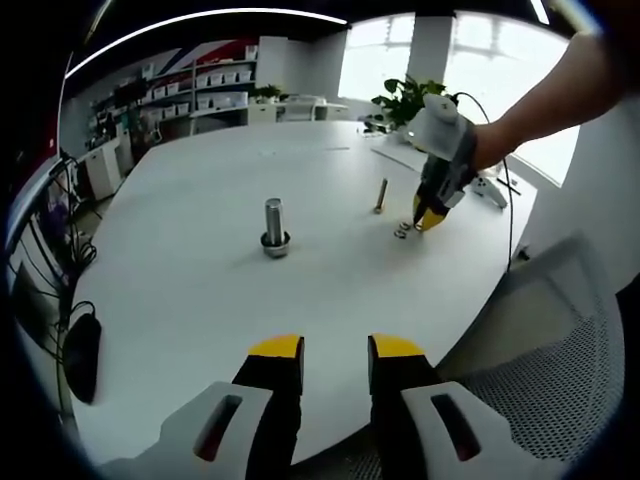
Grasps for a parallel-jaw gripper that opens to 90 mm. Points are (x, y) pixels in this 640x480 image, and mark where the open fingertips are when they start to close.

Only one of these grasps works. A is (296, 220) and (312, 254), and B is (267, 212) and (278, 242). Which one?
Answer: B

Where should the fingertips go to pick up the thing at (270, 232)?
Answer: [[257, 228], [292, 226]]

